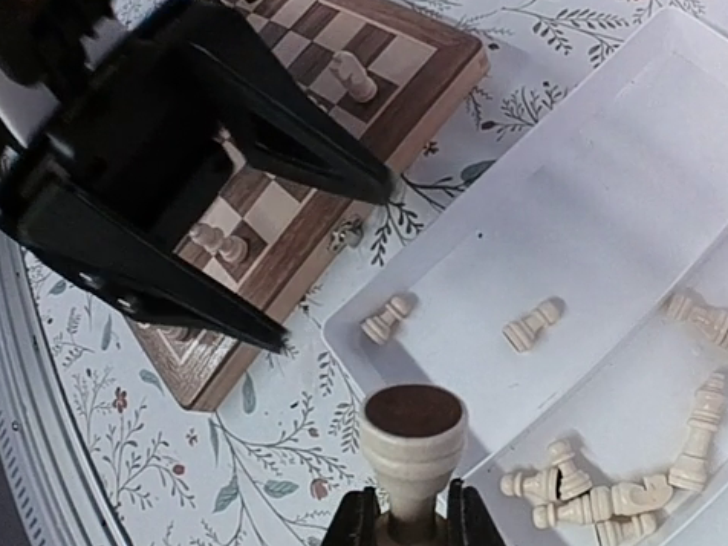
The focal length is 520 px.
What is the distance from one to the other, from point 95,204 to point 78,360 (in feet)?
1.056

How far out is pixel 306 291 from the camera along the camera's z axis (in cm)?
31.4

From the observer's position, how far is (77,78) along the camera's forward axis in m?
0.142

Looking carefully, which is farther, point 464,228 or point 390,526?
point 464,228

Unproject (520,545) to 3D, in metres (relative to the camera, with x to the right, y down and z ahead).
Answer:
(0.072, 0.132, 0.219)

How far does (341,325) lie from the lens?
265 mm

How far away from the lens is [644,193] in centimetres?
24.2

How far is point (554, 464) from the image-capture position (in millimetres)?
217

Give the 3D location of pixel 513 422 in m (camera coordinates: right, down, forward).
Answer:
(0.072, 0.074, 0.241)

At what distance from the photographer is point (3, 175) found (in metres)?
0.138

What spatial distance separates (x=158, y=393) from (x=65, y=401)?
121mm

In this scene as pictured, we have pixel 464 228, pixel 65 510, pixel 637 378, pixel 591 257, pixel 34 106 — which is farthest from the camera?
pixel 65 510

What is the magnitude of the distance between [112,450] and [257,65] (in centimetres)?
32.3

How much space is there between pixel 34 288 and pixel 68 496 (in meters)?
0.209

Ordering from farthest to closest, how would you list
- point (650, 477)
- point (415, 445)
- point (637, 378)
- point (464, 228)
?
1. point (464, 228)
2. point (637, 378)
3. point (650, 477)
4. point (415, 445)

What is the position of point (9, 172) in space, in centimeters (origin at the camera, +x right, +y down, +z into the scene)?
(-11.3, -3.0, 13.8)

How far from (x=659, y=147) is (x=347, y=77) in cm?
18.4

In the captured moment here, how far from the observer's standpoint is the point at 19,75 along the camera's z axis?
0.105 m

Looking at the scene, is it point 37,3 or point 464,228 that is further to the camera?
point 464,228

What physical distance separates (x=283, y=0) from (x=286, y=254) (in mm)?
218

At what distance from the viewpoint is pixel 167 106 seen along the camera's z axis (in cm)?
15.2

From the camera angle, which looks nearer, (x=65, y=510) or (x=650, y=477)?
(x=650, y=477)

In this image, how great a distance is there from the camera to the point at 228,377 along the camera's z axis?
0.307m
